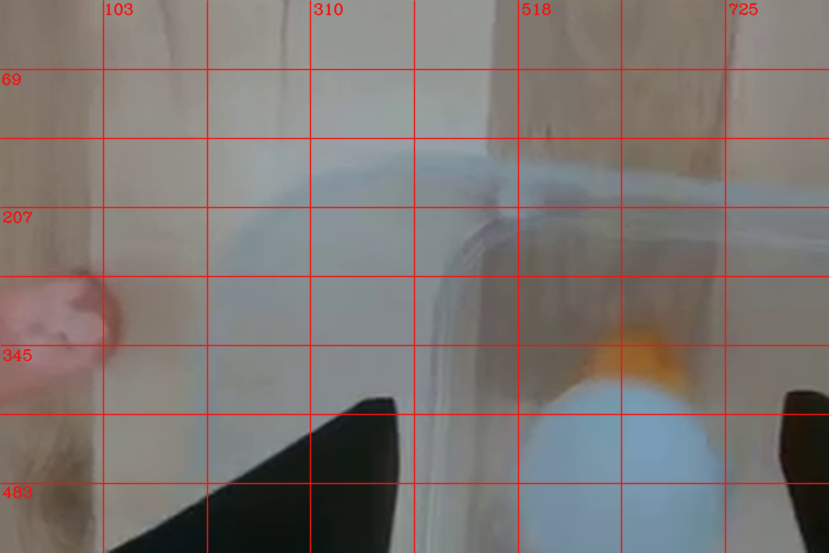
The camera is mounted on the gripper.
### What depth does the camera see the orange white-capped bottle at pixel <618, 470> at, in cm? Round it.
10

